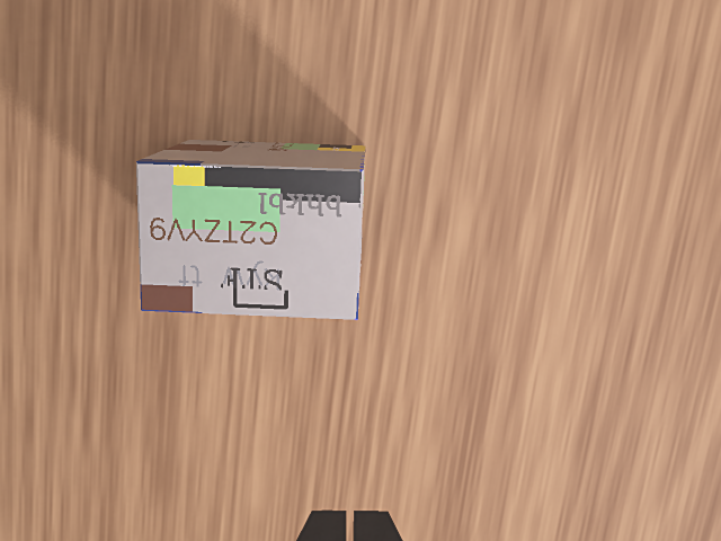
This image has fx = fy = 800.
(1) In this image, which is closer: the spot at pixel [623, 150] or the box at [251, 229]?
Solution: The box at [251, 229], by the look of it.
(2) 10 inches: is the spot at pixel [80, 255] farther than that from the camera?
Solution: yes
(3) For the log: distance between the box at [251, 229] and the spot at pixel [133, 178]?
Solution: Roughly 4.8 inches.
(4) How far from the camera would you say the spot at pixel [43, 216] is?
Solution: Somewhere near 16.3 inches.
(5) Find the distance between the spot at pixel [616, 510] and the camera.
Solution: Depth: 17.7 inches.
